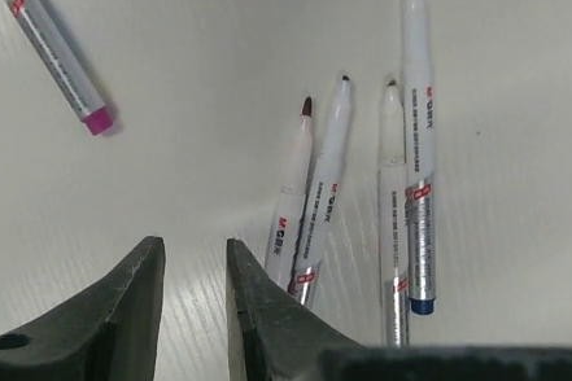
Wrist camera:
Is the blue cap at (422, 307) closer to the image's right edge than to its left edge?
A: no B: yes
B
If the robot grabbed the magenta cap at (100, 119) when it meant to grab the blue cap at (422, 307), did it err to the right or left?
A: left B: right
A
